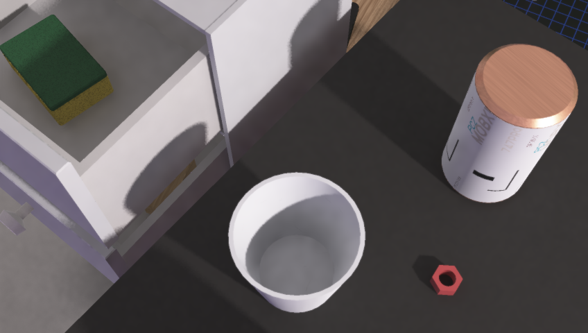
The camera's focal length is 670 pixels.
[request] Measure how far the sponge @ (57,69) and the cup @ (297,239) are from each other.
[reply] Around 10.2 inches.
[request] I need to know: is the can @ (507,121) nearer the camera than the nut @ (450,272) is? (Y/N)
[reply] Y.
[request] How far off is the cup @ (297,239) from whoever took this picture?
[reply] Around 20.0 inches.
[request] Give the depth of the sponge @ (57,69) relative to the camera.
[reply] Around 22.7 inches.
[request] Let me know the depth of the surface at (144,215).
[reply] Around 27.6 inches.
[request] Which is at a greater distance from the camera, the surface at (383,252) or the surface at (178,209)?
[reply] The surface at (178,209).
